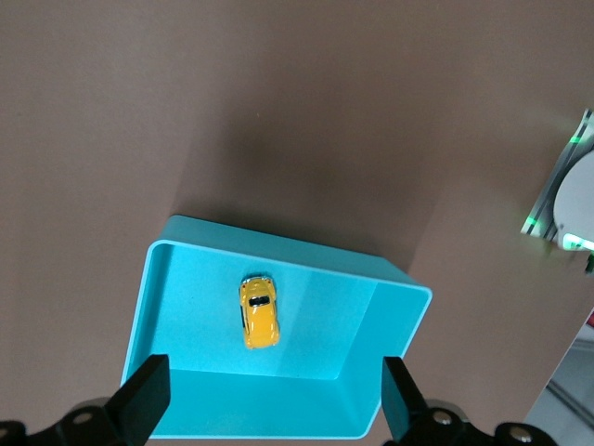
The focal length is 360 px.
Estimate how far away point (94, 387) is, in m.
0.473
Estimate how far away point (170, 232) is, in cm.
35.2
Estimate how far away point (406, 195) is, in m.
0.491
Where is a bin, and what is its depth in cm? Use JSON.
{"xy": [277, 242], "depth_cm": 42.6}
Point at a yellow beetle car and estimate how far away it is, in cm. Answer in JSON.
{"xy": [259, 311], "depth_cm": 46.0}
